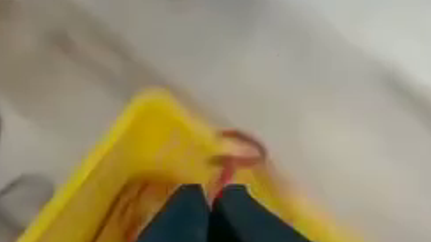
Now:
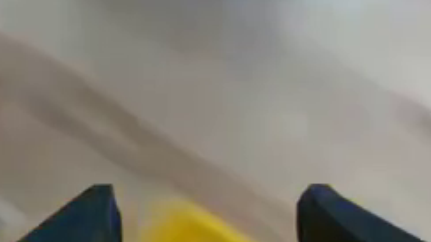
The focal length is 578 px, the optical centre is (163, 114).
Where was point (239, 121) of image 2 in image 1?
[219, 62]
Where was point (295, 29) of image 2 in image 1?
out of view
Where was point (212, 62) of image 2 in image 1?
[202, 10]
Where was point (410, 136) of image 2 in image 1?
[372, 92]
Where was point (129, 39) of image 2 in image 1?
out of view
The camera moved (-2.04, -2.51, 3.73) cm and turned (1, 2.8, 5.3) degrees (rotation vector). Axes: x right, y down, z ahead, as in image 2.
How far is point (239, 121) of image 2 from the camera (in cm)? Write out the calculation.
In image 1: (219, 62)
Lens distortion: small
Corrected for the turn = (219, 62) rotated by (-1, -2.8, -5.3) degrees = (186, 69)
Shift in x = 186 − 239 = -53 px
Pixels from centre = 186 − 163 = 23 px
Depth = (focal length × move right − pixels from centre × move ahead) / shift = (578 × (-2.04) − 23 × 3.73) / (-53) = (-1179.12 − 85.79) / (-53) = -1264.91 / (-53) = 23.9 cm
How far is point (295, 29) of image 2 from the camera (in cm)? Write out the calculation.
In image 1: out of view, so can't triangulate
Depth ≈ 25.9 cm
